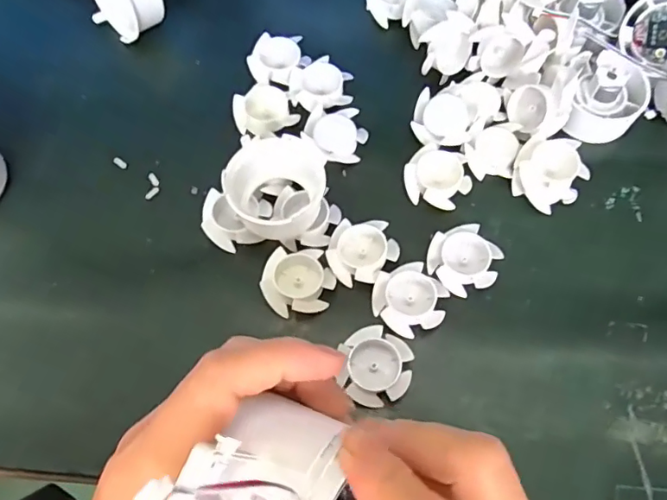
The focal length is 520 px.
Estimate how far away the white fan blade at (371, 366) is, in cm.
27.9
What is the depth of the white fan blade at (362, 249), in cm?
30.1
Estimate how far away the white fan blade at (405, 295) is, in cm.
29.2
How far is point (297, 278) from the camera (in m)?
0.29
